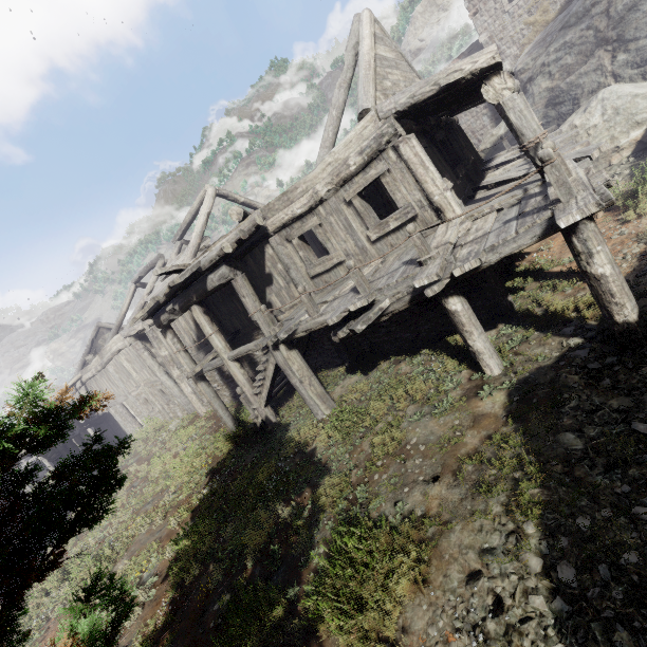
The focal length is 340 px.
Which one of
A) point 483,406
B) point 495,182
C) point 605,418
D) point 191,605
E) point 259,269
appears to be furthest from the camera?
point 259,269

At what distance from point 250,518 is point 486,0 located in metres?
34.6

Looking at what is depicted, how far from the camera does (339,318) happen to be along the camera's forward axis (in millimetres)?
7127

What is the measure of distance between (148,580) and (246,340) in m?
7.73

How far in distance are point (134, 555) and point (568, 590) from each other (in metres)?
11.0

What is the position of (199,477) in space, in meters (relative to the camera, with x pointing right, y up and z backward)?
(-4.29, -5.32, -11.67)

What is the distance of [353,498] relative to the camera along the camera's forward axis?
20.7 feet

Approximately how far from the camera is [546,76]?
1519 cm

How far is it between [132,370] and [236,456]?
1190cm

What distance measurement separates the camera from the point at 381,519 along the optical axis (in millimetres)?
5459

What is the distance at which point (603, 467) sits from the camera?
4.09 m

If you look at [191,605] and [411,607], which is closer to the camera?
[411,607]

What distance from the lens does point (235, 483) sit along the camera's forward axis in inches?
375

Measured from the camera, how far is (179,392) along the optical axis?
60.7ft

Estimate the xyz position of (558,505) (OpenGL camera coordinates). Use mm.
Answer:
(2861, -2219, -4049)

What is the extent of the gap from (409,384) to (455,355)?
1.33 m

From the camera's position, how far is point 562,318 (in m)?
6.61

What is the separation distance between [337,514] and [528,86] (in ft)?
66.3

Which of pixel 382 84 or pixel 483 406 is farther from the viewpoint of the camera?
pixel 382 84

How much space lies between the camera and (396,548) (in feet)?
16.0

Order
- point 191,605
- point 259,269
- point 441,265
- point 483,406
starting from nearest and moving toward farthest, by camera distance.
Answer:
1. point 441,265
2. point 483,406
3. point 191,605
4. point 259,269

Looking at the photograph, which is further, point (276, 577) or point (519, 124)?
point (519, 124)

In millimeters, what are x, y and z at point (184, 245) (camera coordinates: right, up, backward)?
(-7987, 4459, -19616)
